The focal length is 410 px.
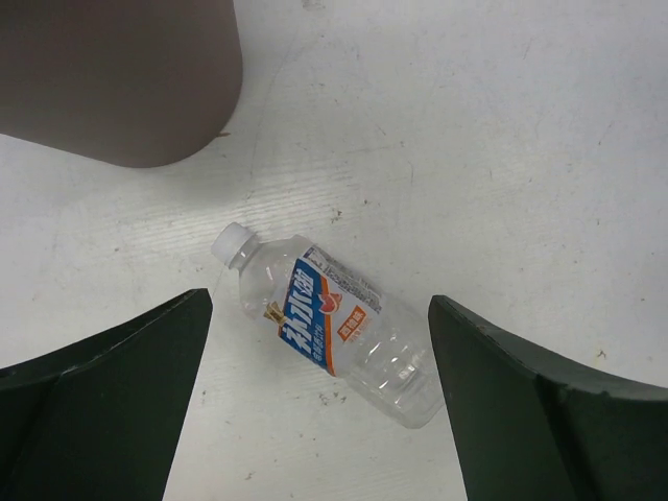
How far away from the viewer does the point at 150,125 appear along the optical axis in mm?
235

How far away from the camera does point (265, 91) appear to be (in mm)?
331

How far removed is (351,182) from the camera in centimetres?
33.8

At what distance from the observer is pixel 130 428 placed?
0.094 meters

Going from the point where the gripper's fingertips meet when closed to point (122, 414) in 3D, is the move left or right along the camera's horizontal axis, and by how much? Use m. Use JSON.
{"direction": "left", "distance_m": 0.041}

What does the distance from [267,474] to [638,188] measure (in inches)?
15.91

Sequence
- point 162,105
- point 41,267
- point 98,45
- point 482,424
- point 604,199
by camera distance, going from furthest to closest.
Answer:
1. point 604,199
2. point 41,267
3. point 162,105
4. point 98,45
5. point 482,424

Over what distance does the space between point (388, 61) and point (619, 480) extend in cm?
34.1

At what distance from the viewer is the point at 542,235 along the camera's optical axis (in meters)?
0.352

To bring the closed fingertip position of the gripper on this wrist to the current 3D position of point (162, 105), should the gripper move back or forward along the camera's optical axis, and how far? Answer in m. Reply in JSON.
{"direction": "forward", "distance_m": 0.071}

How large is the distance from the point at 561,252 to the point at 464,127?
0.446 ft

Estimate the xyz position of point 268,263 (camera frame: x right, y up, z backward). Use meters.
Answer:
(-0.047, -0.006, -0.304)

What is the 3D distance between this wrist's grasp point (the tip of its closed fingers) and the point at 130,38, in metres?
0.119

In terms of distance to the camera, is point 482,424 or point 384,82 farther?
point 384,82

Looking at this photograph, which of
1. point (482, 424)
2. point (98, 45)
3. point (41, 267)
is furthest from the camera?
point (41, 267)

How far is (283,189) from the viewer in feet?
1.097

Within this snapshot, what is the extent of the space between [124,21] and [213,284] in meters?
0.220

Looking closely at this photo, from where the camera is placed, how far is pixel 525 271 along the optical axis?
351 mm

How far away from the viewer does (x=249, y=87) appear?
1.084ft

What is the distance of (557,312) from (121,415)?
1.181ft

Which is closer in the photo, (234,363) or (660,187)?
(234,363)

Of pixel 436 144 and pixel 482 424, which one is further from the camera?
pixel 436 144

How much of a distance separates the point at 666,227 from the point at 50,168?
1.713 ft

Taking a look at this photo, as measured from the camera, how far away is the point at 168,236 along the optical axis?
0.328m

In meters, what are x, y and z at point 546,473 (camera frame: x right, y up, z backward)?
(0.037, -0.038, -0.070)

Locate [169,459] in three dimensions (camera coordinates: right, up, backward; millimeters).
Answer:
(-46, -57, -114)

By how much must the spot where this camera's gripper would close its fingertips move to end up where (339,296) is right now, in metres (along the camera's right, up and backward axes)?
(0.010, -0.011, -0.127)
